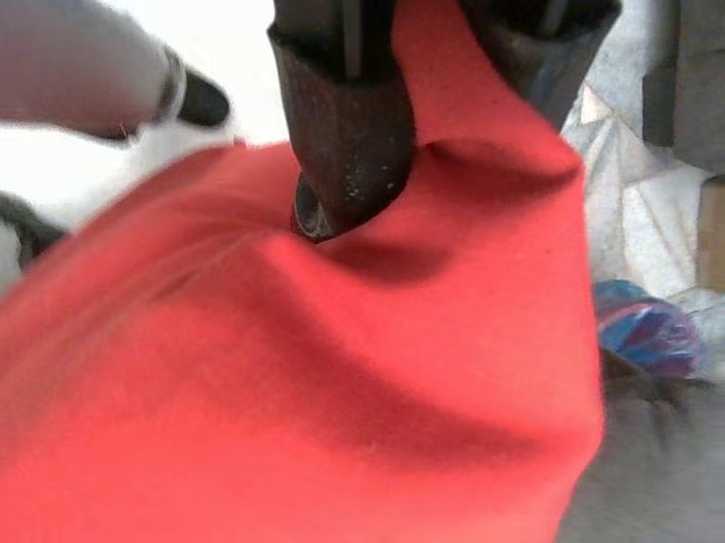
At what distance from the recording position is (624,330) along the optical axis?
63.6cm

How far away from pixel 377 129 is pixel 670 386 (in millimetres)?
340

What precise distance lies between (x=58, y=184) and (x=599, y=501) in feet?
2.206

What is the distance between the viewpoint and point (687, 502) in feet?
0.865

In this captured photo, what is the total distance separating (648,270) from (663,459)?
0.793 meters

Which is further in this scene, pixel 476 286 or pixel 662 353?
pixel 662 353

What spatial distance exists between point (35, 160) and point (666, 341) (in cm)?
92.0

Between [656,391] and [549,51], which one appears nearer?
[549,51]

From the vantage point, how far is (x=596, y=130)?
80.9 centimetres

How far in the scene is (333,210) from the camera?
6.5cm

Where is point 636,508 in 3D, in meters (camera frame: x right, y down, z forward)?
(0.161, 0.138, 0.262)

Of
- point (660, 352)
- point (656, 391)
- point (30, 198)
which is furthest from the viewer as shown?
point (660, 352)

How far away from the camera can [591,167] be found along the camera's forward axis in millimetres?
829

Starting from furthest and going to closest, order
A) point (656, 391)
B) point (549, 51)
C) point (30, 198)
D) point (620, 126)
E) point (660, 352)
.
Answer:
point (620, 126) → point (660, 352) → point (30, 198) → point (656, 391) → point (549, 51)

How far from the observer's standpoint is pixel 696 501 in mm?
265

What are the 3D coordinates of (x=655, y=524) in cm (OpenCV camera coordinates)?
(17.2, 14.7, 26.1)

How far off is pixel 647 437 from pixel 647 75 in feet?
2.541

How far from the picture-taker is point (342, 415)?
0.063 m

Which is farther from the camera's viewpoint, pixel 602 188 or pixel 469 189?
pixel 602 188

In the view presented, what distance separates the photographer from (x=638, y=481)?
26.5 centimetres

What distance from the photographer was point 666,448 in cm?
27.2

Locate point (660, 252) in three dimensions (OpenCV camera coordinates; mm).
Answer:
(622, -50, 930)

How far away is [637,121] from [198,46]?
769 mm
